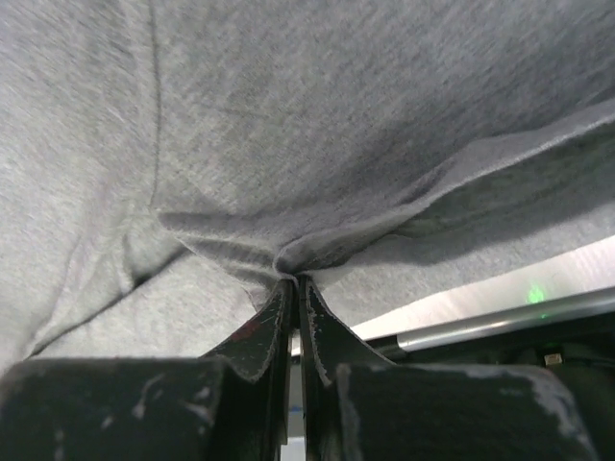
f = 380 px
Nearer to camera: the spot at (2, 164), or the spot at (476, 145)?
the spot at (476, 145)

depth of the spot at (77, 85)
I need it in centimeters. No need to be exact.
14 centimetres

what is distance between the spot at (539, 302) and the spot at (503, 320)
I need it in centimeters. No need to be exact.
2 centimetres

Is it the spot at (247, 30) or the spot at (539, 302) that's closer to the camera?
the spot at (247, 30)

